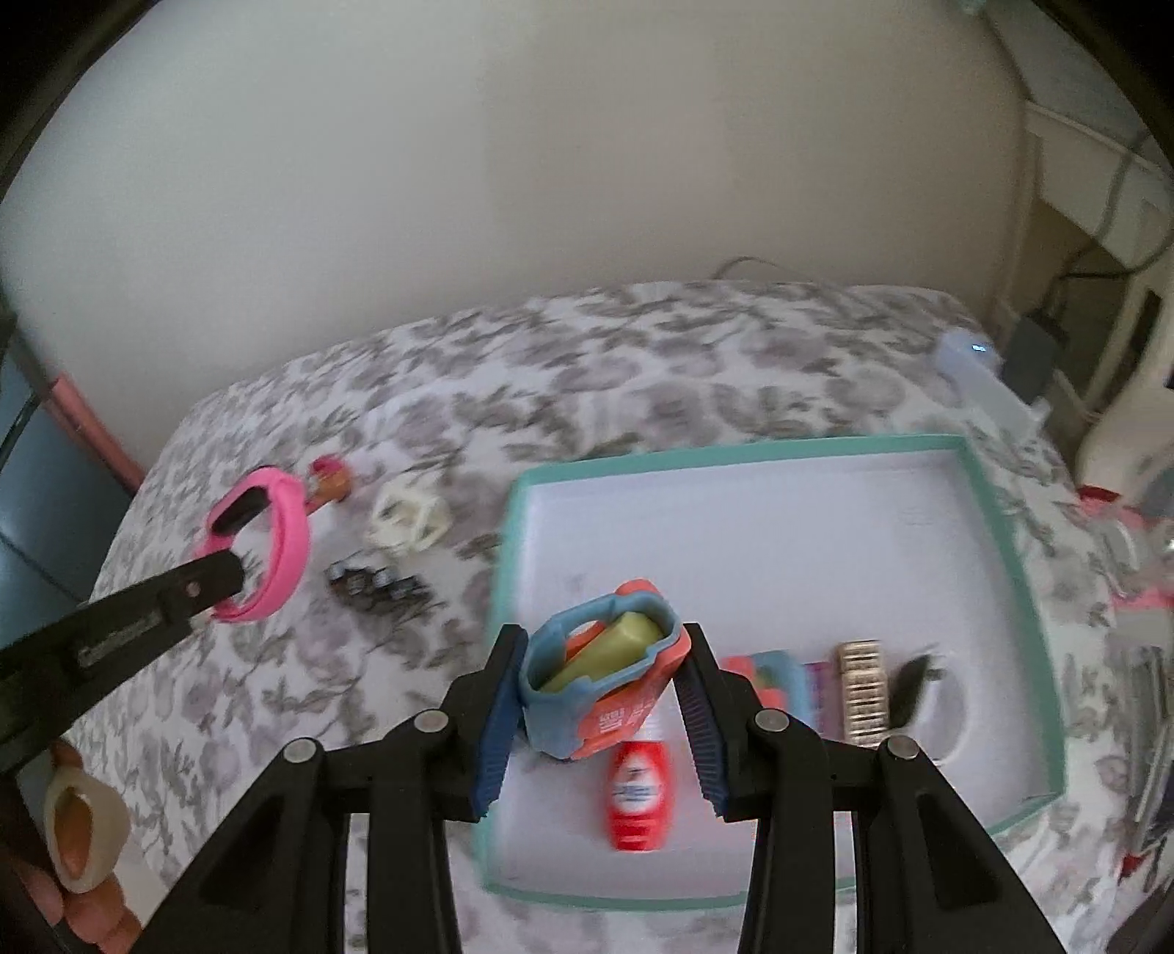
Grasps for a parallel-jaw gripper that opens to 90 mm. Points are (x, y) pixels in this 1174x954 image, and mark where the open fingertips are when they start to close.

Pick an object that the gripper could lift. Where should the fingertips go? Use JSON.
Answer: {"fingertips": [[375, 564], [443, 495]]}

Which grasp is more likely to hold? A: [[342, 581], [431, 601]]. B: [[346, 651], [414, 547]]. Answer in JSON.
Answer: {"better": "A", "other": "blocked"}

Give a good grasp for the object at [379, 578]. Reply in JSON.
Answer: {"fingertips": [[395, 628], [423, 572]]}

